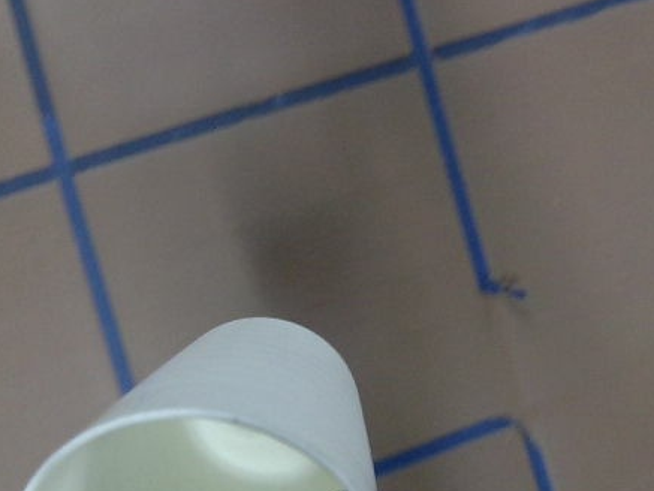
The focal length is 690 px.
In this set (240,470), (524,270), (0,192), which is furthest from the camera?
(524,270)

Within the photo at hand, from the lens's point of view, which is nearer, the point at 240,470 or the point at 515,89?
the point at 240,470

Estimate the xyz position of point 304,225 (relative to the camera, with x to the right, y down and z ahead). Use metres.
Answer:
(-0.015, -0.013, 0.451)

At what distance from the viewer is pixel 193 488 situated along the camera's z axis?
0.20m

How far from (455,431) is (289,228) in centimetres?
17.3

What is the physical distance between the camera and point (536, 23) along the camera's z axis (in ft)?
1.54

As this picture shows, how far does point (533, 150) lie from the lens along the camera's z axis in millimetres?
467

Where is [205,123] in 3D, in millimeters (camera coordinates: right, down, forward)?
(-77, -77, 447)

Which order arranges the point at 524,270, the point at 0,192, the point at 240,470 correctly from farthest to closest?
the point at 524,270 → the point at 0,192 → the point at 240,470

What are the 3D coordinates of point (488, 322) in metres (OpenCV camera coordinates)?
(0.107, 0.051, 0.459)

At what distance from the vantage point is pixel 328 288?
1.478 ft

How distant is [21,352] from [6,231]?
7.6 centimetres

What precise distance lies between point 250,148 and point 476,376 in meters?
0.21

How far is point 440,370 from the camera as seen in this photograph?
17.87 inches

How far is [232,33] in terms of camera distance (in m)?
0.45

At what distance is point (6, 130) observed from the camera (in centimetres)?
43.7

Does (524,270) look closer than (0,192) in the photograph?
No

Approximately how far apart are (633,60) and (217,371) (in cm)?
42.3

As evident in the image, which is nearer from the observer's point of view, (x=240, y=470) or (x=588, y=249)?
(x=240, y=470)

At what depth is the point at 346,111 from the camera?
456 millimetres

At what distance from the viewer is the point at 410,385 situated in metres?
0.45

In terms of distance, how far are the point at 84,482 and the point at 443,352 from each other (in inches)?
12.51

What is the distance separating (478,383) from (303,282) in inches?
5.30
